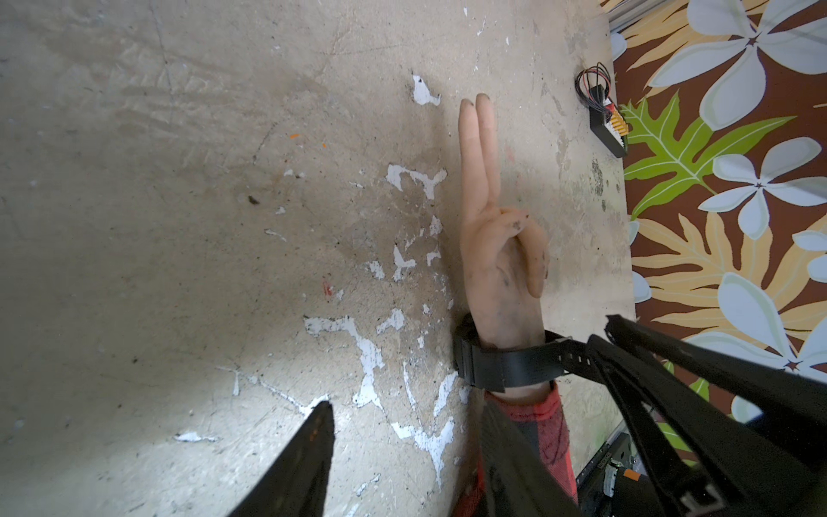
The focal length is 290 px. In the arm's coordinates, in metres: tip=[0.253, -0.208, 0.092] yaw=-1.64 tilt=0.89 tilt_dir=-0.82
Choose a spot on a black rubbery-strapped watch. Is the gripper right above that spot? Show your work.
Black rubbery-strapped watch: at (492, 369)
Going straight down, the gripper lands at: (311, 370)
Offset right in the picture ~ 0.103 m
Offset up in the picture ~ -0.007 m
Picture right, in the arm's axes = (cos(yaw), sin(yaw)) = (cos(-1.64), sin(-1.64)) = (-0.069, -0.998)
Picture up, in the arm's axes = (-sin(yaw), cos(yaw)) = (0.998, -0.069)
Move = offset right * picture right + offset up * picture up = 0.103 * (-0.069, -0.998) + (-0.007) * (0.998, -0.069) = (-0.014, -0.102) m
New position = tip + move = (0.253, -0.208) + (-0.014, -0.102) = (0.239, -0.310) m
Length of the move = sqrt((-0.014)**2 + (-0.102)**2) = 0.103 m
Lined up (within 0.02 m)? 0.103 >= 0.02, so no
